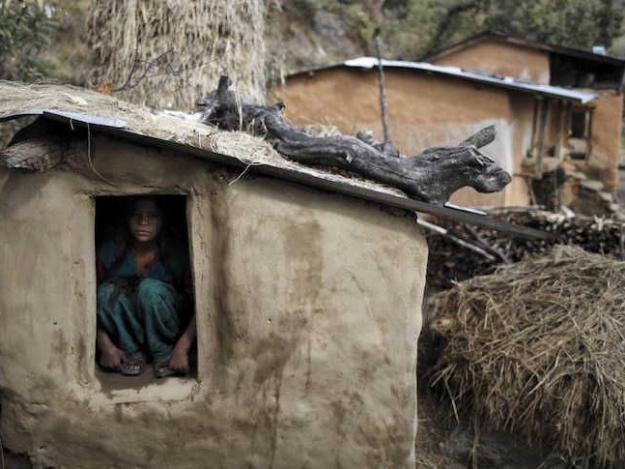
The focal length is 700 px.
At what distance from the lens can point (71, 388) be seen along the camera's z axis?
162 inches

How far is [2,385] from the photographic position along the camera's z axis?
4120 millimetres

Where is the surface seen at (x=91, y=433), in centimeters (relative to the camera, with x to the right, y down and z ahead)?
(-133, 120, 417)

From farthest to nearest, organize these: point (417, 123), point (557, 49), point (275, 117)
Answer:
point (557, 49), point (417, 123), point (275, 117)

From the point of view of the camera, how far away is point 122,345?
4549 mm

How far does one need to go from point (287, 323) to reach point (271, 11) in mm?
11849

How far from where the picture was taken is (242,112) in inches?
206

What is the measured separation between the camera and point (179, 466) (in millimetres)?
4305

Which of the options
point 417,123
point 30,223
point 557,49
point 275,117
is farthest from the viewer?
point 557,49

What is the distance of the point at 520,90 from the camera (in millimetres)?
10634

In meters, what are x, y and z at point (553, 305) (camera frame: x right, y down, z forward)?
(2.10, 0.62, 6.14)

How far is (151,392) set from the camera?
4278 millimetres

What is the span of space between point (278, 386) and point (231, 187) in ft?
4.09

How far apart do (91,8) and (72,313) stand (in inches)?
208

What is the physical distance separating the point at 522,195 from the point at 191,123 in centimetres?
884

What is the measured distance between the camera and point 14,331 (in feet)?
13.3

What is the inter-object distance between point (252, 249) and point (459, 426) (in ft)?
10.1

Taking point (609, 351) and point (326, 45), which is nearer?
point (609, 351)

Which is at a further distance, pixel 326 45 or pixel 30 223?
pixel 326 45

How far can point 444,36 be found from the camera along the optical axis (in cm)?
1966

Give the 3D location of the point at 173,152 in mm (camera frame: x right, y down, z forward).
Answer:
(-813, -480, 4056)

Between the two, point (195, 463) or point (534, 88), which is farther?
point (534, 88)

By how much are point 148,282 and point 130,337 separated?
0.40m
